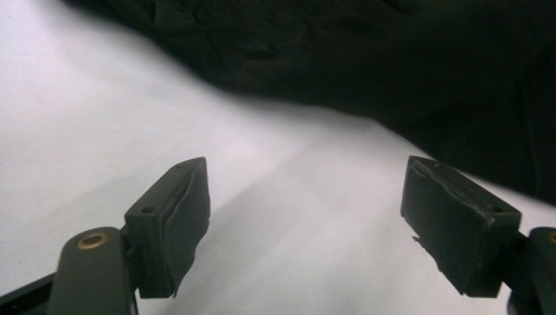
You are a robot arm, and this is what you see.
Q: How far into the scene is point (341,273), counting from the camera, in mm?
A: 132 millimeters
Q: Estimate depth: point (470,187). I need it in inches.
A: 3.0 inches
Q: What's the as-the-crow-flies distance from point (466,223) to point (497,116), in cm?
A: 13.1 centimeters
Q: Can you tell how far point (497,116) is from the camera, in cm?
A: 16.4 centimeters
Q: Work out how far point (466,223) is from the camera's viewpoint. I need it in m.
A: 0.070 meters
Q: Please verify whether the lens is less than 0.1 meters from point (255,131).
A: Nope
